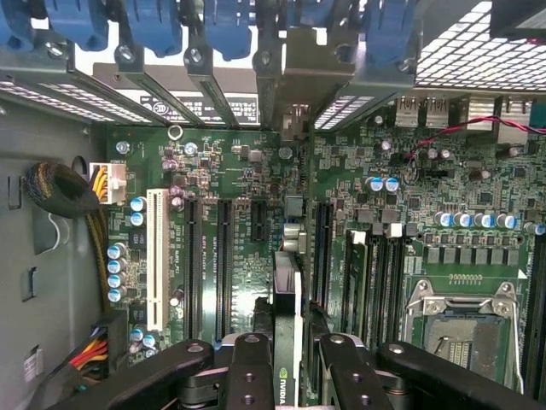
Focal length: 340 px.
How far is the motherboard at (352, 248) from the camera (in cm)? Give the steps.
Physical size ≈ 27.3 cm
Endpoints: (109, 232), (532, 261)
Size in the image = √((532 - 109)² + (261 - 232)²) = 424 px
Depth = focal length × physical size / size in the image = 340 × 27.3 / 424 = 21.9 cm
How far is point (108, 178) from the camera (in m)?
0.184
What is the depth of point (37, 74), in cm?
10.0
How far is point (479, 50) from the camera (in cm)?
12.2
